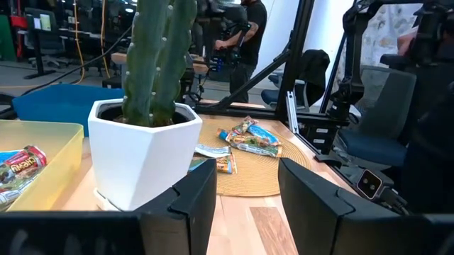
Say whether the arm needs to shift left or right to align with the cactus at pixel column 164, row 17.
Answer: left
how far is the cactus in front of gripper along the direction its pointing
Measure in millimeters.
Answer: about 173 millimetres
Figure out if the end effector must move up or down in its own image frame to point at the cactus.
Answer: up
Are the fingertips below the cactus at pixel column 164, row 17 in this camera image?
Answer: yes
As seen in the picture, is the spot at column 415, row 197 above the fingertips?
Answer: no
